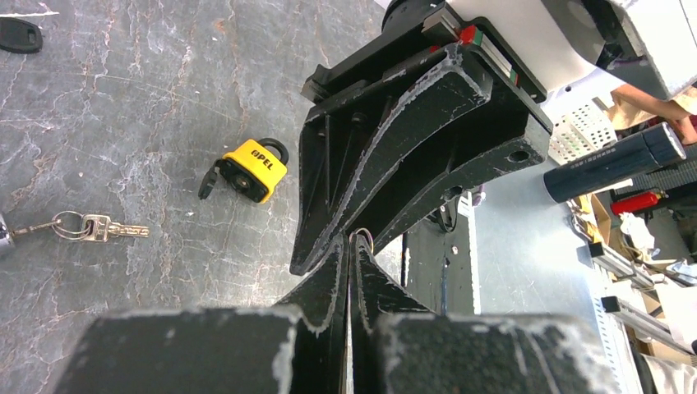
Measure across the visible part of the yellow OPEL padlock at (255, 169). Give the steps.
True span ≈ 6.2 cm
Edge pixels: (211, 167), (286, 172)
Span in the image = √((286 − 211)² + (172 − 167)²) = 75 px
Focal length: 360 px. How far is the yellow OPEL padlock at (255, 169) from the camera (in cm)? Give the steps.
Depth = focal length × true span / span in the image = 360 × 6.2 / 75 = 29.8 cm
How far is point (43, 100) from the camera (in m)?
0.247
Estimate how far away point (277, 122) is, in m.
0.365
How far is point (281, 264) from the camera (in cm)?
31.0
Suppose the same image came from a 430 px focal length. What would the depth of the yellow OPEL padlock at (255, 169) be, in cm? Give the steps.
Depth = focal length × true span / span in the image = 430 × 6.2 / 75 = 35.5 cm
